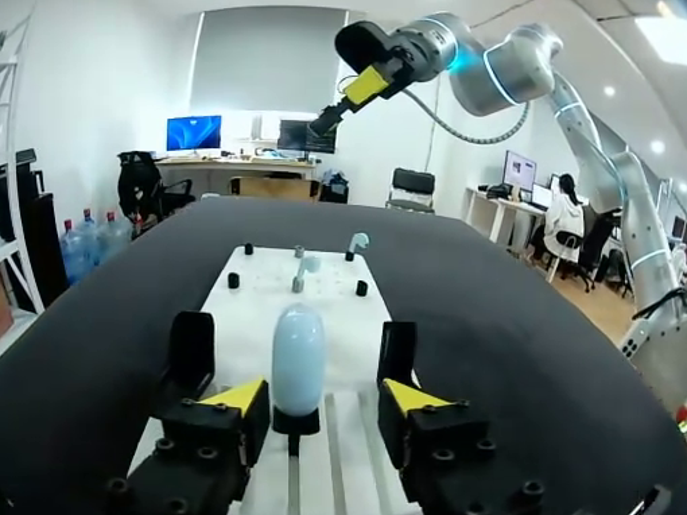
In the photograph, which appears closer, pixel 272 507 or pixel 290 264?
pixel 272 507

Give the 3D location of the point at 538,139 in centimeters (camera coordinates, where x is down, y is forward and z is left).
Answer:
(-139.3, 251.9, -227.2)

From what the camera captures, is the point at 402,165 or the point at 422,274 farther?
the point at 402,165

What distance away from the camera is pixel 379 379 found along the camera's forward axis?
15.9 cm

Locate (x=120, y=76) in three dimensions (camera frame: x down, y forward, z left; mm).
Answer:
(-1583, 1448, 1810)

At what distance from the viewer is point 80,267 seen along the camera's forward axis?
1.24 meters

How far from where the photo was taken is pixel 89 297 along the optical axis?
19.9 centimetres

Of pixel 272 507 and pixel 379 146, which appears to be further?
pixel 379 146

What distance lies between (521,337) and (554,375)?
58 mm

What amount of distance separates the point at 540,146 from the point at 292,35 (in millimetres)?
2938

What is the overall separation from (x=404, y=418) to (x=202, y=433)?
0.06 metres

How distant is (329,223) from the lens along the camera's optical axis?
1.677 ft

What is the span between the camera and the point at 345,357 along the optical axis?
185 millimetres

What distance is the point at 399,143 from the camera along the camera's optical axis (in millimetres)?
2613

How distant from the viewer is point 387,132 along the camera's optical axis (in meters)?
2.57

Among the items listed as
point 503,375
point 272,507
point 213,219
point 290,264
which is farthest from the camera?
point 213,219

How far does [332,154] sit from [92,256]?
2.20 meters

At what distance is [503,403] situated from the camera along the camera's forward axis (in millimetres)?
158

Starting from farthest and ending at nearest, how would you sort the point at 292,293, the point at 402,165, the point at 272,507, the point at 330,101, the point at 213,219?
the point at 402,165 → the point at 330,101 → the point at 213,219 → the point at 292,293 → the point at 272,507

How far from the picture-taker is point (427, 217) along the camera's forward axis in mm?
675

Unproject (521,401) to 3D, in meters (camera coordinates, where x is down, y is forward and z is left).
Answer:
(0.102, 0.159, -0.134)

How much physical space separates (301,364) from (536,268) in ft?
10.55

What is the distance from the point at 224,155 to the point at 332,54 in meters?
1.45
